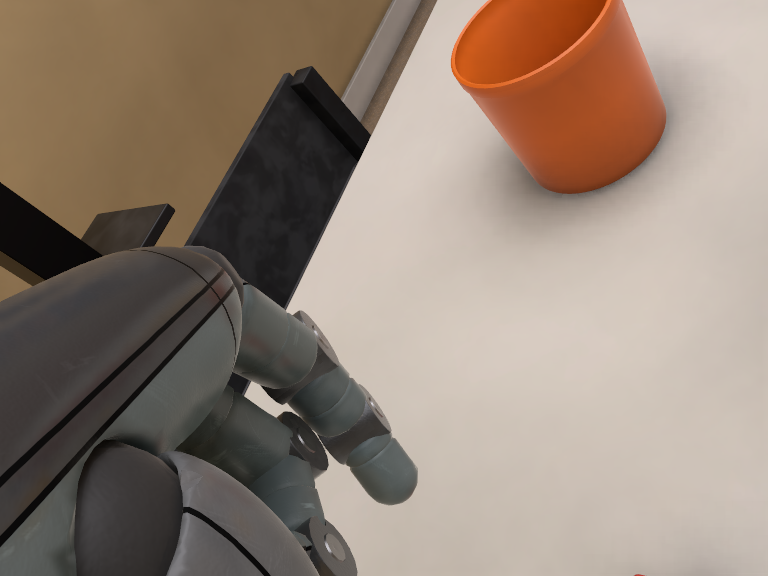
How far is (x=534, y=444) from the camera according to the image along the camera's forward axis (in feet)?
1.104

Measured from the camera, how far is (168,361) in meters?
0.105

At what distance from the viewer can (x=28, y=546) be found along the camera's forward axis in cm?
7.0

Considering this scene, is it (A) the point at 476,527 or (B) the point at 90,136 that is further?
(B) the point at 90,136

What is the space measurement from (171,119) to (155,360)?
173.7 centimetres

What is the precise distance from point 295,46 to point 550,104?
178.2 centimetres

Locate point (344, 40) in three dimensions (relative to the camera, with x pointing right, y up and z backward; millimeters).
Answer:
(-116, 727, -2155)

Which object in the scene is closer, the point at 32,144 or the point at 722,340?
the point at 722,340

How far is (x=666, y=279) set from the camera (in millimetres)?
345

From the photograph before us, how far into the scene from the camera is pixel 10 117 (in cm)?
145.6

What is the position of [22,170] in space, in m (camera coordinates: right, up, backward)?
(-0.726, 0.236, -1.473)

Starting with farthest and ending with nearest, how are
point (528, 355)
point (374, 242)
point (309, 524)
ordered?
point (374, 242) > point (528, 355) > point (309, 524)

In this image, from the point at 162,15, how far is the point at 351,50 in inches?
24.88

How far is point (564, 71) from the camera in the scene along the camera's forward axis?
1.125 ft

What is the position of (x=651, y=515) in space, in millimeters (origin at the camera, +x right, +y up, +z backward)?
(105, -89, -288)

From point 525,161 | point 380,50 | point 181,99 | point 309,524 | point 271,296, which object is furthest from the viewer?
point 380,50

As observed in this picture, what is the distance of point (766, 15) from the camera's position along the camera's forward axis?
40.3 cm

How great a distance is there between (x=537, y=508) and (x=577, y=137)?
0.184 m

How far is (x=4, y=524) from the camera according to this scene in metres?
0.069

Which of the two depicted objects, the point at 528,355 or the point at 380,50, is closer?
the point at 528,355

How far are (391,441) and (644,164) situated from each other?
253 mm

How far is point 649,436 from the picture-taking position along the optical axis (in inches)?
12.08

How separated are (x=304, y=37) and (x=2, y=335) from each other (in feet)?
6.820
